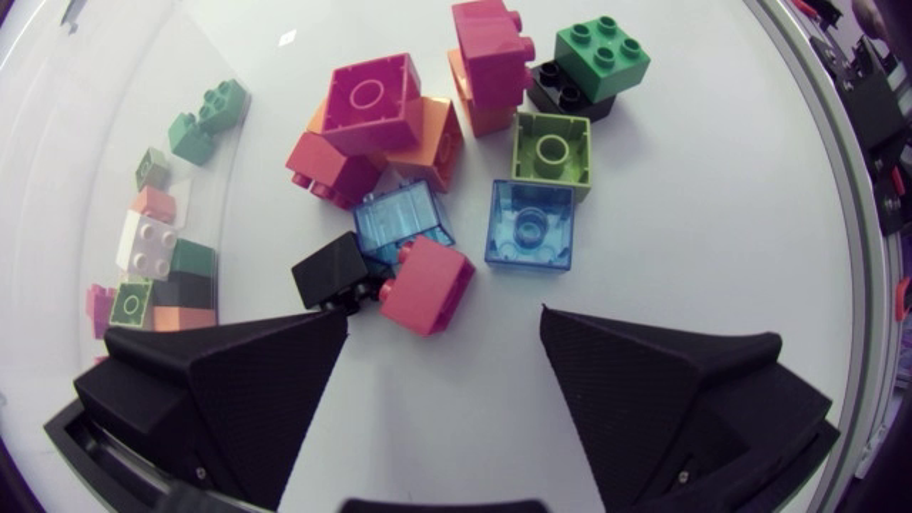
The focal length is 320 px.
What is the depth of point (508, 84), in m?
0.104
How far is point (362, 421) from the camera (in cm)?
13.1
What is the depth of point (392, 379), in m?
0.133
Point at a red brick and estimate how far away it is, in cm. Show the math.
Position in the image: (429, 287)
Endpoints: (403, 325), (443, 245)
Span in the image = √((443 − 403)² + (325 − 245)²) = 89 px
Actual span ≈ 3.1 cm
Distance from the camera = focal length × actual span / span in the image = 320 × 3.1 / 89 = 11.1 cm
